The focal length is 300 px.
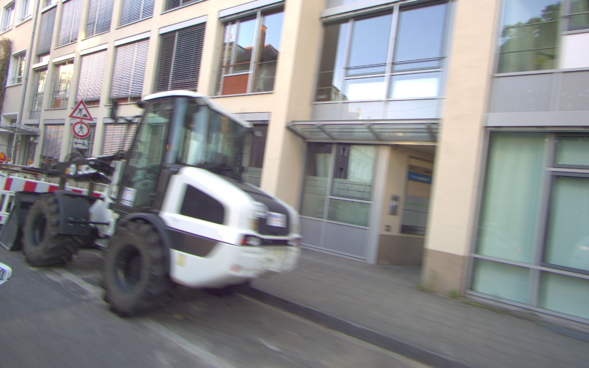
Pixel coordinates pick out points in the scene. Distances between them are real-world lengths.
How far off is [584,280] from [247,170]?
562 centimetres

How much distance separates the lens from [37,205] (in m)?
4.31

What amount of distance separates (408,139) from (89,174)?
22.1 ft

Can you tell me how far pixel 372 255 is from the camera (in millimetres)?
7504

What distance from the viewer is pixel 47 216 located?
4.16 m

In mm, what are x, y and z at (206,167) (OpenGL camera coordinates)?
(-1119, 303, -3799)

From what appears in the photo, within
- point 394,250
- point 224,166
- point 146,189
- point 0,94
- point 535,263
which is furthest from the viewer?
point 0,94

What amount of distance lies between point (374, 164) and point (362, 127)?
1217 millimetres

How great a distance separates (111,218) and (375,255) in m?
5.68

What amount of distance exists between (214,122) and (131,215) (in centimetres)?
156

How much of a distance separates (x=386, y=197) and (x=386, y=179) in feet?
1.37

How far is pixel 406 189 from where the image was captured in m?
7.76

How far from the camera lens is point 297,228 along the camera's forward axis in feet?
12.9

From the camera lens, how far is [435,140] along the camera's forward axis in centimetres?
674

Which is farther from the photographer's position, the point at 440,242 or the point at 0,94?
the point at 0,94

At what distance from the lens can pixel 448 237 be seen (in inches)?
222

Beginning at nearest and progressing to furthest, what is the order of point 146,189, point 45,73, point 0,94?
point 146,189
point 45,73
point 0,94

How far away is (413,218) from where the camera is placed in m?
7.89

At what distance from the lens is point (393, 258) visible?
771 centimetres

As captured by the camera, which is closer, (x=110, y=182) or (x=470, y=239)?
(x=110, y=182)

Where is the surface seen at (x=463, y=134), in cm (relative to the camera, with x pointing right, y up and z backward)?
(311, 103, -561)

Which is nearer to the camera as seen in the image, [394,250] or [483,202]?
[483,202]

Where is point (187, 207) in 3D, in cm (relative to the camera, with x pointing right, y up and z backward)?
(-117, -16, -327)
